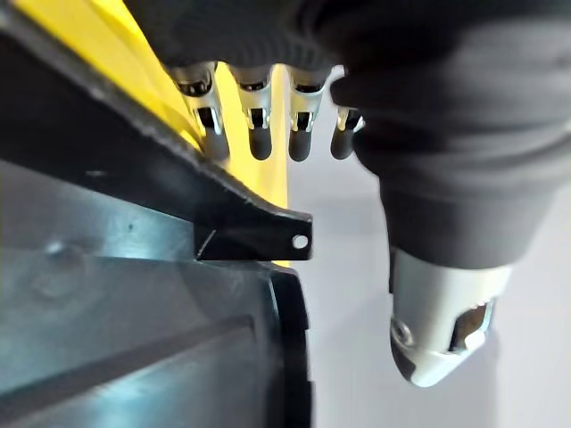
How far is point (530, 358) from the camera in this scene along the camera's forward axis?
0.454 m

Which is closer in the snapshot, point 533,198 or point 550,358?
point 533,198

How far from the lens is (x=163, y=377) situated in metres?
0.062

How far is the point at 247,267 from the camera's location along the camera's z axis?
12.2 cm

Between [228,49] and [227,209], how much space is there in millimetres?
44

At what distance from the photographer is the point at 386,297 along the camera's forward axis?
0.499 m

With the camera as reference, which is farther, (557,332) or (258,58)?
(557,332)

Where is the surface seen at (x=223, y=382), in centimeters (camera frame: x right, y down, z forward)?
(-2.4, 5.3, 9.0)

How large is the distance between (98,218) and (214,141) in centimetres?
7.7

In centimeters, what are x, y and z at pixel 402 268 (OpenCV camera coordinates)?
(2.9, 1.2, 7.2)

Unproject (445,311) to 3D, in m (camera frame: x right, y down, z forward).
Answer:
(0.038, 0.022, 0.068)

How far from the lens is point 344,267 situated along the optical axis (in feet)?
1.693

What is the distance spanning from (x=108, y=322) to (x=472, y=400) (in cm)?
59.4

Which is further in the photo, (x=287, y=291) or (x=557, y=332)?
(x=557, y=332)

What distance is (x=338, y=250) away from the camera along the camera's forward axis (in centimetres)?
52.3

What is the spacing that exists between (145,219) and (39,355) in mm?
40

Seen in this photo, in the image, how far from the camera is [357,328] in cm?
49.5

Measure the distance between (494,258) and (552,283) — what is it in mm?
590

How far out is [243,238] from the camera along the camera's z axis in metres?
0.095

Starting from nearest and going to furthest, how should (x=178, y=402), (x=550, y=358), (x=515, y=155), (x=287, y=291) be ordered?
(x=515, y=155) < (x=178, y=402) < (x=287, y=291) < (x=550, y=358)

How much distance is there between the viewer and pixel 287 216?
0.098 m

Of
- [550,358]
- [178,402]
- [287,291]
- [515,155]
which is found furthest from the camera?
[550,358]

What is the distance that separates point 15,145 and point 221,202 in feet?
0.148
